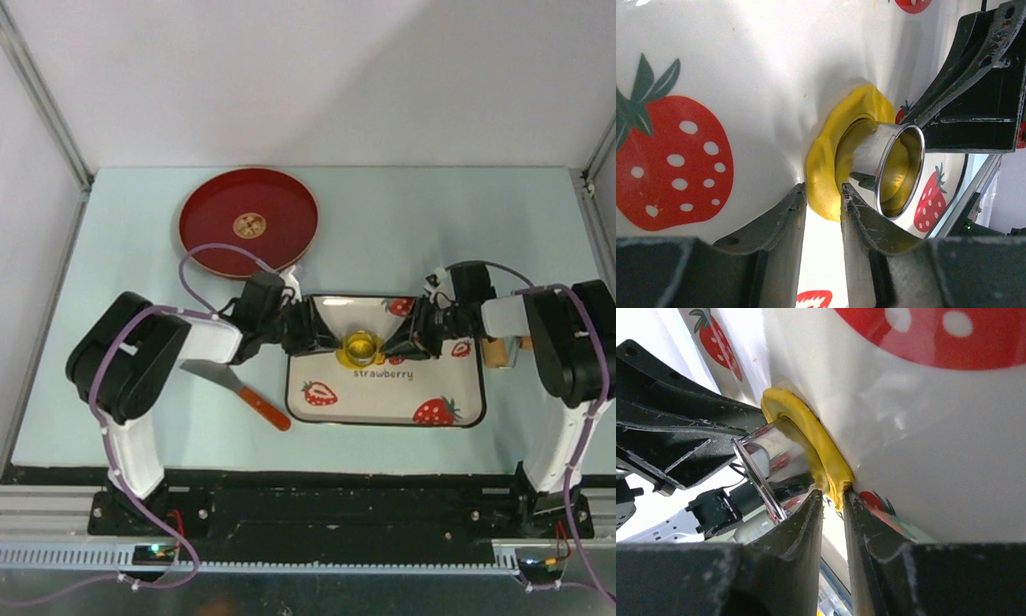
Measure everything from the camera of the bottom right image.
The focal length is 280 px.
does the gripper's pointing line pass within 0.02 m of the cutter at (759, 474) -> No.
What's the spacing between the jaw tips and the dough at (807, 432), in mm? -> 36 mm in a straight line.
